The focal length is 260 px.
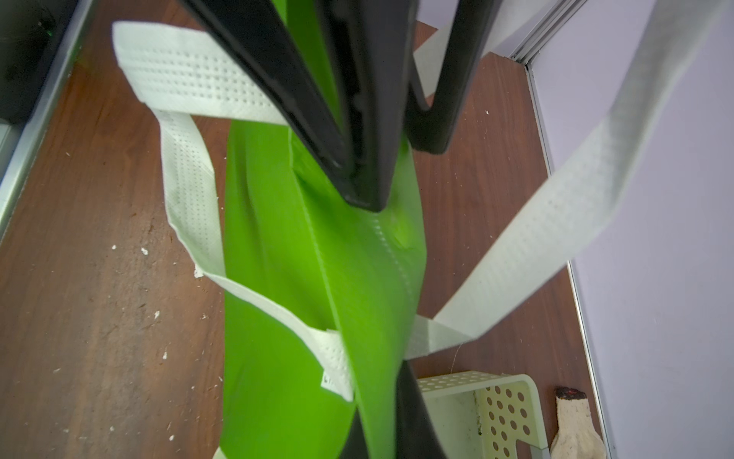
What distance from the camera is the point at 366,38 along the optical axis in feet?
0.147

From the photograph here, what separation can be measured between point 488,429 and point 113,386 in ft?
1.254

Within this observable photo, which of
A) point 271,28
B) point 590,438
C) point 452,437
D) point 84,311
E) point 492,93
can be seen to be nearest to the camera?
point 271,28

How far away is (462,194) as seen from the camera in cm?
44.7

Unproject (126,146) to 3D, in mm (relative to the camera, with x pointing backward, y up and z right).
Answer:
(-273, 83, -267)

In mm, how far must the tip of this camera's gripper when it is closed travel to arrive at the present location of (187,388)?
240

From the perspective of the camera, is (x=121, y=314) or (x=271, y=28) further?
(x=121, y=314)

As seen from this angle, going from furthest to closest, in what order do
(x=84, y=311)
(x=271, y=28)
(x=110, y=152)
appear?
(x=110, y=152) → (x=84, y=311) → (x=271, y=28)

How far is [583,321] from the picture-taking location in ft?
1.474

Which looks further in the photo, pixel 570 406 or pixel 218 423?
pixel 570 406

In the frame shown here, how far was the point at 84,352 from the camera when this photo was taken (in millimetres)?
218

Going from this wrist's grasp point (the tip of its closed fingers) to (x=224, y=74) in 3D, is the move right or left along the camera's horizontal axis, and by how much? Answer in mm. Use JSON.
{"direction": "left", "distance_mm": 50}

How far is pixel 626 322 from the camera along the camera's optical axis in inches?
15.61

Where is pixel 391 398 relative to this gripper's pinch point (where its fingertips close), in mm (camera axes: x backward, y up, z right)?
(26, 8, 4)

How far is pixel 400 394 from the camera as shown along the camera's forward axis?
0.229 feet

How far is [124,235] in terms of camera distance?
251 mm

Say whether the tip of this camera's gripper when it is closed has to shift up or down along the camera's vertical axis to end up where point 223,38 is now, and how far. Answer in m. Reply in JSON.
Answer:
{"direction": "up", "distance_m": 0.088}

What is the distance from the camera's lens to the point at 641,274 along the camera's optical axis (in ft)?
1.261

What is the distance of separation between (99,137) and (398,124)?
1.187ft

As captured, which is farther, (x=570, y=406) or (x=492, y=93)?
(x=492, y=93)

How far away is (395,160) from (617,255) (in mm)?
514

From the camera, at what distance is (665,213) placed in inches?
14.40

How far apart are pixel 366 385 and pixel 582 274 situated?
538 mm

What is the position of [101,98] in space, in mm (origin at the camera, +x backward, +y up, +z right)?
(-277, 133, -297)

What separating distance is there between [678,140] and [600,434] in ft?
1.398

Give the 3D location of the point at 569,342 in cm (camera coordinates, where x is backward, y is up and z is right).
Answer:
(-43.6, -17.9, 32.8)

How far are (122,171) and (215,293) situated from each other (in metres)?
0.153
